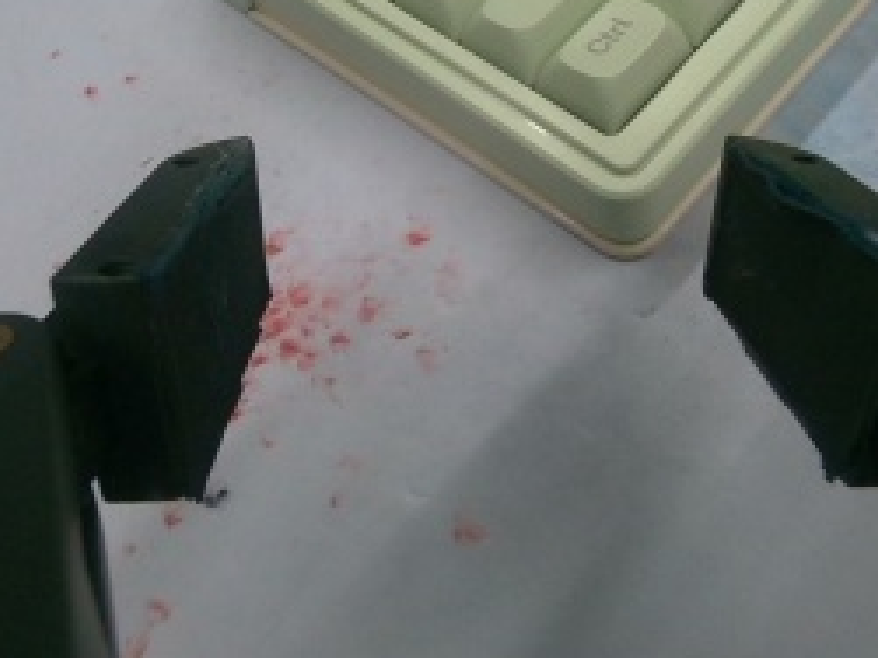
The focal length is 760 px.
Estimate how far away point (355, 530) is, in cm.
13.1
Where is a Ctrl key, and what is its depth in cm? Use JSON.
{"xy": [610, 68], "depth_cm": 12.7}
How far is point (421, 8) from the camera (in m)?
0.150
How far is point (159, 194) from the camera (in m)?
0.091
